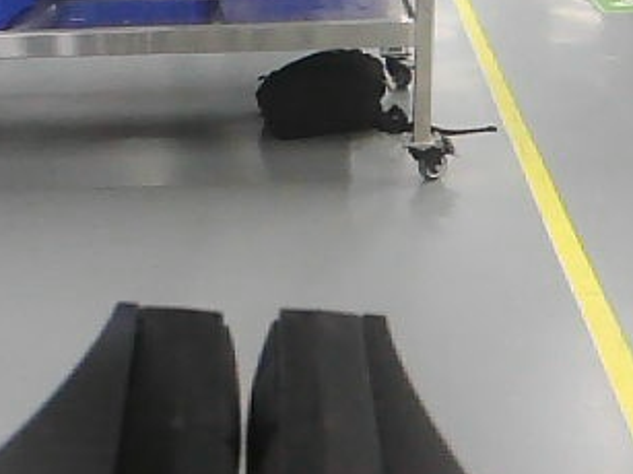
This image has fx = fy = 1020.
What depth would a depth sensor at the camera report for the point at (555, 271)?
(a) 9.36 m (b) 0.95 m (c) 2.04 m (d) 4.37 m
-> c
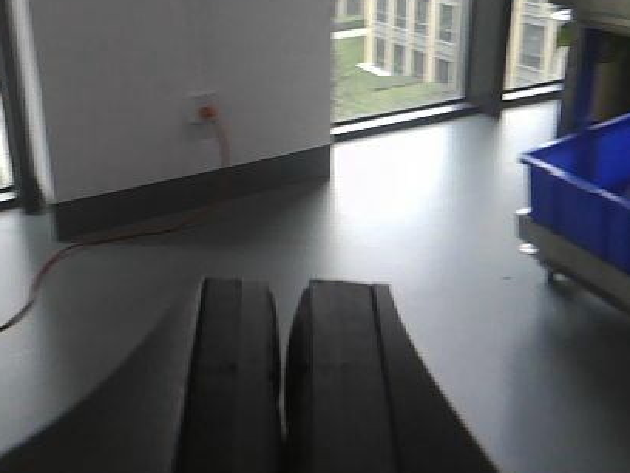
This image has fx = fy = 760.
What depth would a depth sensor at the camera report for the point at (291, 153)?
(a) 3.87 m (b) 2.42 m
-> b
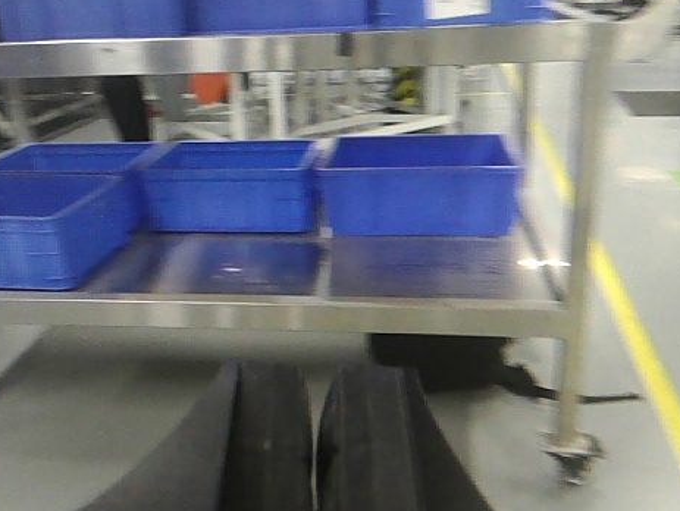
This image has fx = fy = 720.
What depth would a depth sensor at the camera report for the point at (332, 298)?
(a) 2.76 m (b) 0.31 m (c) 0.65 m (d) 1.34 m
-> d
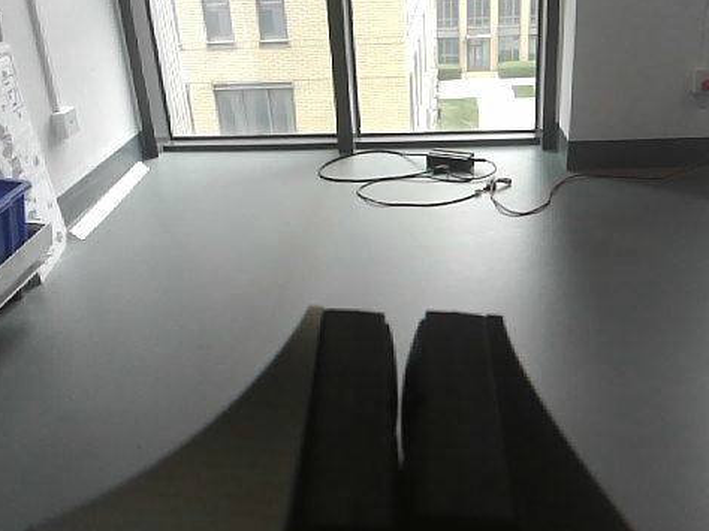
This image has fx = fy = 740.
What depth would a depth sensor at the camera report for the point at (5, 126)?
(a) 4.22 m (b) 8.48 m (c) 2.11 m (d) 1.05 m
-> c
